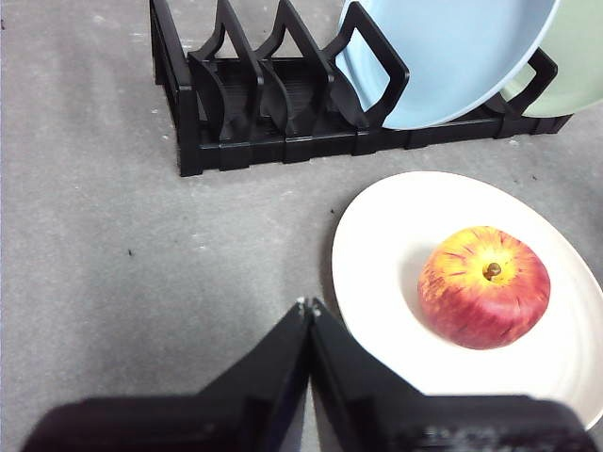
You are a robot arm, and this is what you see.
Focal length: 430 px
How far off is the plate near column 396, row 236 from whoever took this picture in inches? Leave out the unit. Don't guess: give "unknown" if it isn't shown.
12.4

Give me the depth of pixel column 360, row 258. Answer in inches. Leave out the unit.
11.5

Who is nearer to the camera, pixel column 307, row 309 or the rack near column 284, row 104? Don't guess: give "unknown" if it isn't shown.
pixel column 307, row 309

